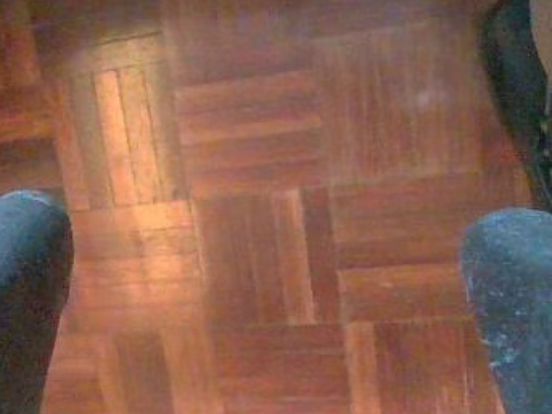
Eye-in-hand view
the surface at column 322, row 337 depth from viewpoint	66.1 cm
direct distance the wooden parquet floor at column 250, row 137–the surface at column 322, row 337	21.3 cm
the surface at column 169, row 63 ↔ the surface at column 63, row 142 distance	14.1 cm
